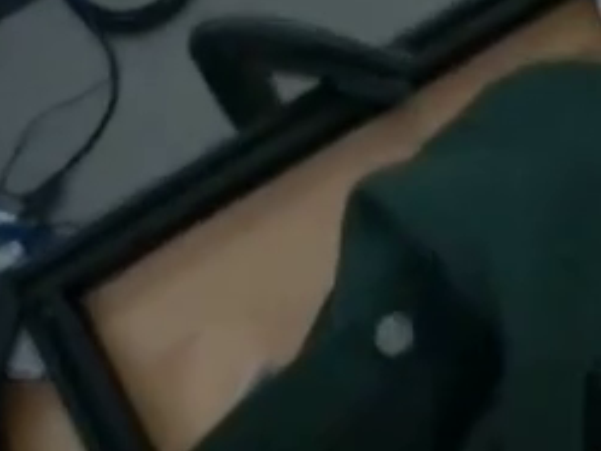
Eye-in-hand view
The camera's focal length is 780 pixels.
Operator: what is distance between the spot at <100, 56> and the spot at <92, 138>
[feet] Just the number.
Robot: 0.5
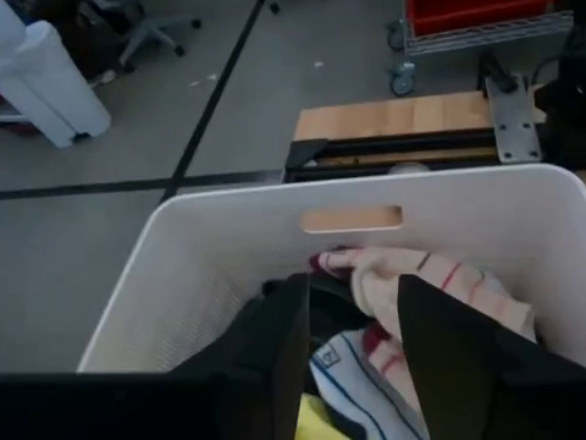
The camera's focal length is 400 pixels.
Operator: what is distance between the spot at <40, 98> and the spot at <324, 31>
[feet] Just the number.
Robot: 5.3
